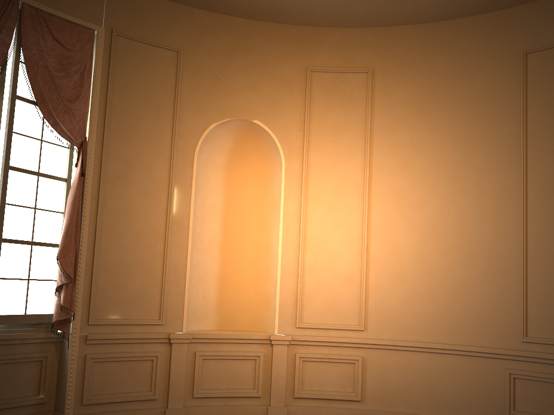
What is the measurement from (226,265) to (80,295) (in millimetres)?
1613

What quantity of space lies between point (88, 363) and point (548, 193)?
448 centimetres

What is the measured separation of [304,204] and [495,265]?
6.62 feet

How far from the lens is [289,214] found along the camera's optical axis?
18.5ft

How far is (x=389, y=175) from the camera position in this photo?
5.56 meters

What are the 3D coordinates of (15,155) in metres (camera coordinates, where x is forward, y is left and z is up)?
(4.73, 2.24, 0.44)

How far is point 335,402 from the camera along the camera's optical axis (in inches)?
209

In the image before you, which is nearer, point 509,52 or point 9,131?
point 9,131

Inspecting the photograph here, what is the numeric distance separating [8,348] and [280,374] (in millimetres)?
2492

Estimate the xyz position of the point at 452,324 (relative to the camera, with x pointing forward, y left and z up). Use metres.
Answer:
(5.09, -1.73, -1.15)

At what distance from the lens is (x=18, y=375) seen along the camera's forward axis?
15.4ft

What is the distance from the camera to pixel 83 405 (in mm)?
4783

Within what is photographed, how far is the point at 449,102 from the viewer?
5.45m

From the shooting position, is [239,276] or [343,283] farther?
[239,276]

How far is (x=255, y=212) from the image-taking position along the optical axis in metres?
5.99

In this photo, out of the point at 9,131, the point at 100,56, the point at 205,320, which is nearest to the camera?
the point at 9,131

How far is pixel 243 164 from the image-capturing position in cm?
609

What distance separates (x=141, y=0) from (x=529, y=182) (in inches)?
165

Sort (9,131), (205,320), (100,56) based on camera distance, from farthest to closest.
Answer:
(205,320), (100,56), (9,131)

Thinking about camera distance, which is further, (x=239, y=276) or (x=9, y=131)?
(x=239, y=276)

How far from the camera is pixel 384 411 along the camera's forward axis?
17.0 feet

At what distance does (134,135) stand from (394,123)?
2674 millimetres

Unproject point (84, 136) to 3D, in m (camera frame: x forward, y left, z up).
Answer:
(5.06, 1.78, 0.66)
